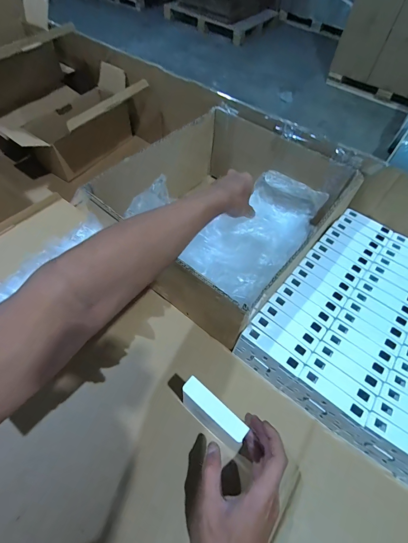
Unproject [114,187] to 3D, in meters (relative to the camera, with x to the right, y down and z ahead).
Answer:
(-0.143, -0.135, 0.448)

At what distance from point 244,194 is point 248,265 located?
0.114 m

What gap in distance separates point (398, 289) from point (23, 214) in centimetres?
58.8

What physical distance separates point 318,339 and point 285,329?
1.76 inches

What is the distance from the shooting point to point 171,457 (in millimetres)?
361

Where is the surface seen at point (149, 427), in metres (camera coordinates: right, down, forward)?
(-0.074, 0.212, 0.380)

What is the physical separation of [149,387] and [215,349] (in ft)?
0.368

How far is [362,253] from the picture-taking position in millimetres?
451

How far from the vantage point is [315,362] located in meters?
0.358

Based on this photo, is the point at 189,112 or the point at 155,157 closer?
the point at 155,157

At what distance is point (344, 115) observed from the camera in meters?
2.274

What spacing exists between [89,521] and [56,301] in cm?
29.3

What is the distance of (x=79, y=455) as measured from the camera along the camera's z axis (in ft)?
1.195

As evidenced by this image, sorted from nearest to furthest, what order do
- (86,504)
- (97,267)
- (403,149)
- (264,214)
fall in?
(97,267)
(86,504)
(264,214)
(403,149)

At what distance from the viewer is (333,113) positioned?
2.285 meters

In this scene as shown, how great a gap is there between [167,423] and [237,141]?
20.19 inches

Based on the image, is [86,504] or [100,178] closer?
[86,504]

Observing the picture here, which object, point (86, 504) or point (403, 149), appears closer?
point (86, 504)

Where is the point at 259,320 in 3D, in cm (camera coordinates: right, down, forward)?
(7.6, 6.6, 38.4)

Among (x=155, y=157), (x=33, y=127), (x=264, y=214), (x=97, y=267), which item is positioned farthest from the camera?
(x=33, y=127)

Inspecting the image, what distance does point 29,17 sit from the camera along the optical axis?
63.0 centimetres

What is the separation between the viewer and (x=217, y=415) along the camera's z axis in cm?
31.8

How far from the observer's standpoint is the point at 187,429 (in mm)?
376
